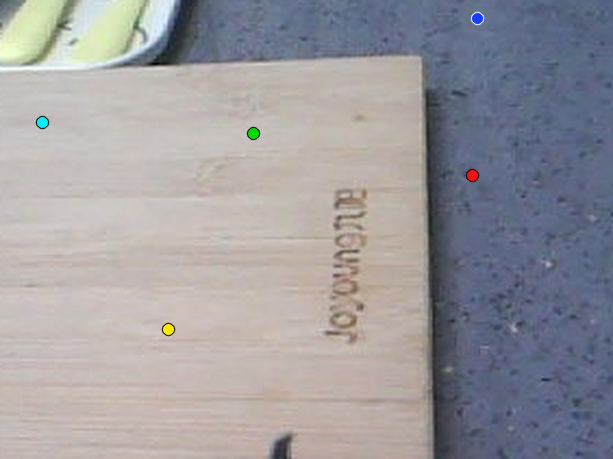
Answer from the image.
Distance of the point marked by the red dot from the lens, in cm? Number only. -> 37.7
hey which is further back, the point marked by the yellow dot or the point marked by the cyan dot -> point marked by the cyan dot
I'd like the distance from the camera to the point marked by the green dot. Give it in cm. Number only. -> 37.5
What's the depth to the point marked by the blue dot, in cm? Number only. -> 46.4
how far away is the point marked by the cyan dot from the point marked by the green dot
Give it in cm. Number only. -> 8.1
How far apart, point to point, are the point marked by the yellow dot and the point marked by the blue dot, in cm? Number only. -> 23.0
